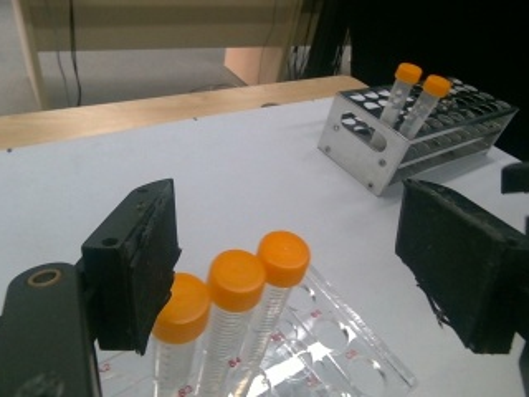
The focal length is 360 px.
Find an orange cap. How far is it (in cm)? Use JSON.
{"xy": [182, 320], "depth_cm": 11.1}
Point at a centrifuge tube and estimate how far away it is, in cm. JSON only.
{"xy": [237, 273], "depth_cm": 12.8}
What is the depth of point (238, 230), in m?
0.314
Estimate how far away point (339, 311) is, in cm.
18.3
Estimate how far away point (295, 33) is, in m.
1.756
